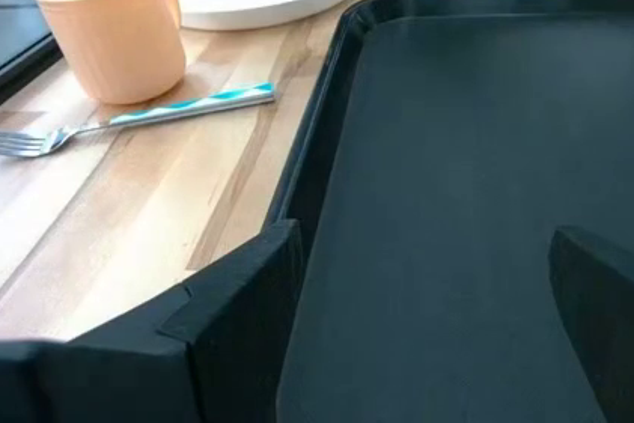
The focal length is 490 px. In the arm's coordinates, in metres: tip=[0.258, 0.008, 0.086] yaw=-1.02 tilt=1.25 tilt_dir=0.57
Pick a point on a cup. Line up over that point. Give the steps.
Cup: at (107, 2)
Going straight down, the gripper lands: below the picture
Gap right in the picture ≈ -0.199 m
Gap up in the picture ≈ 0.250 m
Picture right, in the arm's axes = (cos(yaw), sin(yaw)) = (cos(-1.02), sin(-1.02)) = (0.523, -0.852)
Picture up, in the arm's axes = (-sin(yaw), cos(yaw)) = (0.852, 0.523)
Move = gap right × picture right + gap up × picture up = -0.199 × (0.523, -0.852) + 0.250 × (0.852, 0.523) = (0.109, 0.300) m
New position = tip + move = (0.258, 0.008) + (0.109, 0.300) = (0.367, 0.308) m
Length of the move = √(0.109² + 0.300²) = 0.319 m
Lined up before moving (within 0.02 m)? 0.319 ≥ 0.02, so no
